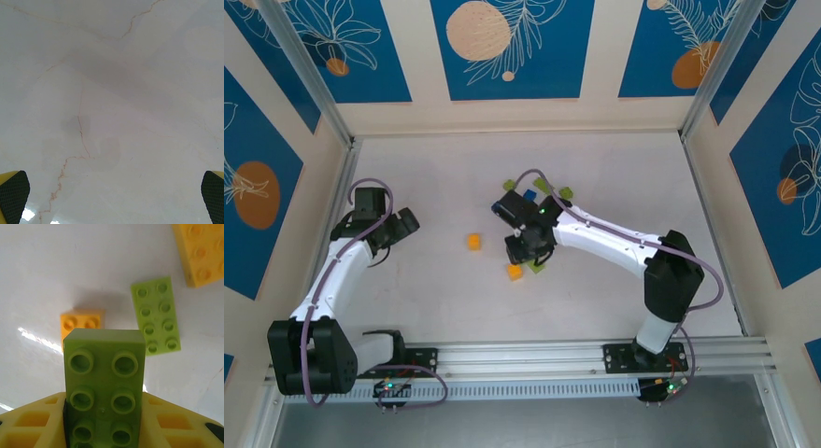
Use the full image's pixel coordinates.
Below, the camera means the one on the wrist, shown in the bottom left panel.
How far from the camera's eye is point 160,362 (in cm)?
18.6

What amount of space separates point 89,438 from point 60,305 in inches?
5.12

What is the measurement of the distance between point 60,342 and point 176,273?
0.417 ft

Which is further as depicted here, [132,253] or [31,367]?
[31,367]

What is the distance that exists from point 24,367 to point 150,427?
172 mm

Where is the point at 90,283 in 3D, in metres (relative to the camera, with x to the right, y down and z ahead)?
(-0.020, -0.049, 0.169)

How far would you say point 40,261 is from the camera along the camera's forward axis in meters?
0.17

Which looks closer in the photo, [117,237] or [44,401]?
[44,401]

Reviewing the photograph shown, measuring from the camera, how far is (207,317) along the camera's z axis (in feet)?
0.56

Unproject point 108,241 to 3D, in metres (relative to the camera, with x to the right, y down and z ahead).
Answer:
(-0.003, -0.083, 0.159)

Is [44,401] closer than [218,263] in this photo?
Yes

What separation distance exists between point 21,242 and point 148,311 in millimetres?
131

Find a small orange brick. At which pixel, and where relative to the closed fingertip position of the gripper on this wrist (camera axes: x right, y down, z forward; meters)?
[81,324], offset (-0.020, -0.043, 0.051)

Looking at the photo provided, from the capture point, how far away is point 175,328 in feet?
0.51

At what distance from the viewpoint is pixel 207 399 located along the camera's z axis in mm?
193

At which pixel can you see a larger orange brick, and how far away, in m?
(205,252), 0.140 m

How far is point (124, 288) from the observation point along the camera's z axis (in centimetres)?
16.9

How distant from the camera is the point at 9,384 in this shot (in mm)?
203

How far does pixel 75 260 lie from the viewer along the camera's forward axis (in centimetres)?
16.5

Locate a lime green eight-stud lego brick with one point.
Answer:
(104,382)
